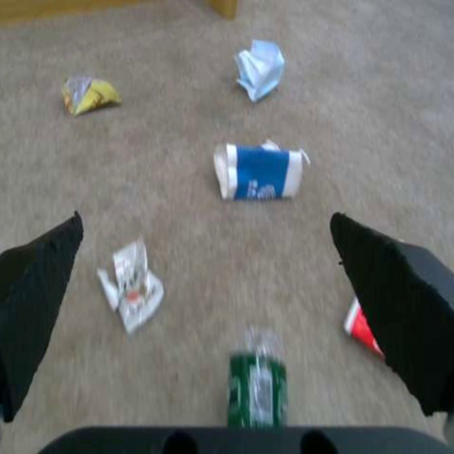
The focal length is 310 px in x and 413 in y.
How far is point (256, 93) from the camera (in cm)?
62.1
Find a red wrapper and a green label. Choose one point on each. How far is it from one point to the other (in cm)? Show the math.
Red wrapper: pixel (356, 323), depth ≈ 36.1 cm
Green label: pixel (257, 377), depth ≈ 28.3 cm
Gap across the image ≈ 13.9 cm
Depth gap = 36.1 − 28.3 = 7.8 cm
Total distance = √(gap across the image² + depth gap²) = √(13.9² + 7.8²) = 15.9 cm
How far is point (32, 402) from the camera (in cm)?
30.3
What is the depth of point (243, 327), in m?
0.364
